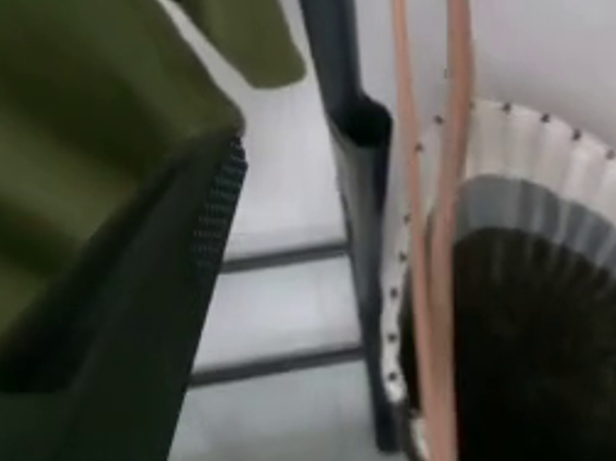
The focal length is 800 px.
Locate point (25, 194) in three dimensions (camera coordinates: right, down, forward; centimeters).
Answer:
(-15.3, -2.2, 48.4)

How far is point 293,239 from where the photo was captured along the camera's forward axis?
116.3 centimetres

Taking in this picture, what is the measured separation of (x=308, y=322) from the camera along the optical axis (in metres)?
1.138

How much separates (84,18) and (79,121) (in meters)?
0.069

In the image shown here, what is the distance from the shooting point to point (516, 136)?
76.9cm

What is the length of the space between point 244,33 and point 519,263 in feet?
1.982

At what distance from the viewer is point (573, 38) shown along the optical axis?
4.000 feet

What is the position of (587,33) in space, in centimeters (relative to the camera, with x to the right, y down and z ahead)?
(45.3, -32.5, 122.2)

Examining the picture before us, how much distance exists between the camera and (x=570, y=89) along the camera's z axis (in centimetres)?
120.1

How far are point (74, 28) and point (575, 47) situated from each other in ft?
3.169

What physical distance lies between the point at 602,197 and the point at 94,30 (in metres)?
0.542

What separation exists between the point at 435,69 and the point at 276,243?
35.2 cm

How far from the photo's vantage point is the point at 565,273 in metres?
1.013

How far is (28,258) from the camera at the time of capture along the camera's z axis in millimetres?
533

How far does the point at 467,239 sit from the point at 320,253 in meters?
0.233

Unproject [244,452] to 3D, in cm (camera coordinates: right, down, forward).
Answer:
(-7.7, 28.8, 110.8)

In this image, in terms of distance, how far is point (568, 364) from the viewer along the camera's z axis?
1073 millimetres

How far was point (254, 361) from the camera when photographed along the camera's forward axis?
3.708 ft
